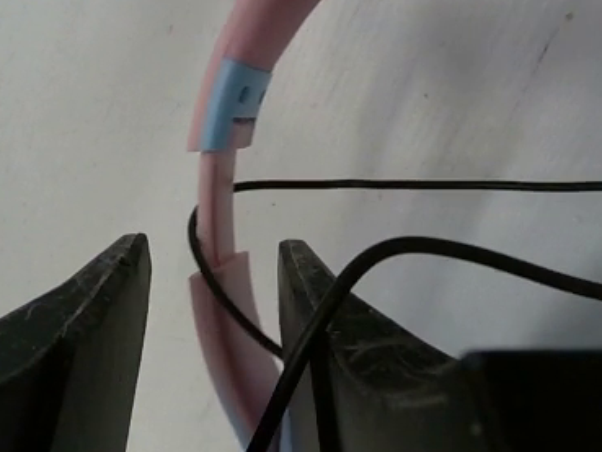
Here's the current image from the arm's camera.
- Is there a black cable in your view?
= Yes, there is.
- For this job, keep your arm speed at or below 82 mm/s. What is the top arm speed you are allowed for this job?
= The top arm speed allowed is 82 mm/s.
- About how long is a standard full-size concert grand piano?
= A concert grand piano is about 2.7 metres long.
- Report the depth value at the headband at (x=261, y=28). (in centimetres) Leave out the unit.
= 14.1
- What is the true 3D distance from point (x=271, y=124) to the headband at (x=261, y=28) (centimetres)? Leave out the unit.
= 11.8
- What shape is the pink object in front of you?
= It is a long, thin strip that curves like an arc.
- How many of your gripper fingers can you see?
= Two of my gripper fingers are visible.
